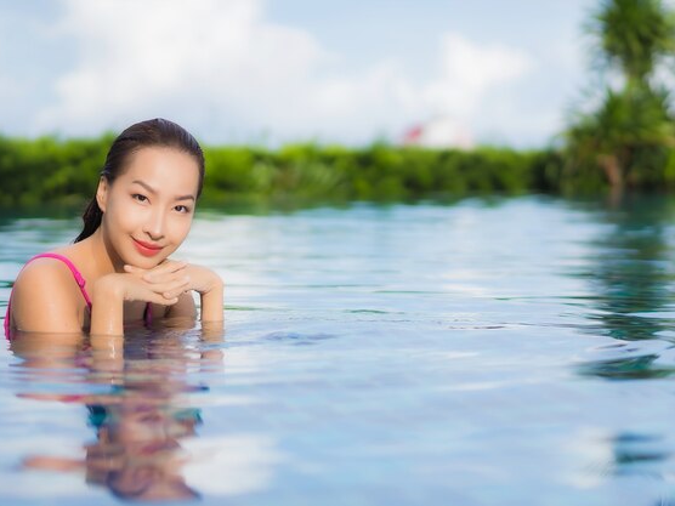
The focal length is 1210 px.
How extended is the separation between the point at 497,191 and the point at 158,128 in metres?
22.5

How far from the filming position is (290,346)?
381 cm

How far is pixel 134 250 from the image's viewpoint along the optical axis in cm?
369

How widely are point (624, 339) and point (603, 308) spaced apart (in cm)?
104

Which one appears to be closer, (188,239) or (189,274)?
(189,274)

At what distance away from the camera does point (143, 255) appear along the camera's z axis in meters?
3.70

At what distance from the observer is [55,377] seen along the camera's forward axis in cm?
311

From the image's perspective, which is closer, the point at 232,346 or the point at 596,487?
the point at 596,487

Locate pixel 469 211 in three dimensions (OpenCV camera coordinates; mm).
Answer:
(1734, -544, 15906)

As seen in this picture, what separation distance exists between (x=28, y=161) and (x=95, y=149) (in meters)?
1.10

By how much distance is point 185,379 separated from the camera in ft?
10.1

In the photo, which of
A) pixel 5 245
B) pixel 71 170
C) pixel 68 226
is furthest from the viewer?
pixel 71 170

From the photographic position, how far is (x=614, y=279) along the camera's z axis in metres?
6.63

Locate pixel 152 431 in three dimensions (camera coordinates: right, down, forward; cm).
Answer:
(-37, 35, 239)

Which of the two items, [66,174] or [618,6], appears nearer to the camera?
[66,174]

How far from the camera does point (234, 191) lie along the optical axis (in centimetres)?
2080

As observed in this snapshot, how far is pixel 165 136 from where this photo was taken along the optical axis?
3709mm

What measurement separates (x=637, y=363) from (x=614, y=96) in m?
23.4

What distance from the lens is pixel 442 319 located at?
4633 millimetres

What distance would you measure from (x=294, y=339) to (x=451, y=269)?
347cm

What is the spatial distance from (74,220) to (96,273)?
32.4 feet

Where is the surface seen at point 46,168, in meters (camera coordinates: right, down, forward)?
(-4.61, -1.35, 19.14)

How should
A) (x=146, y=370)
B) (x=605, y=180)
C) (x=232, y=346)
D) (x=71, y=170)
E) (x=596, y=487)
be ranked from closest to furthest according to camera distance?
1. (x=596, y=487)
2. (x=146, y=370)
3. (x=232, y=346)
4. (x=71, y=170)
5. (x=605, y=180)
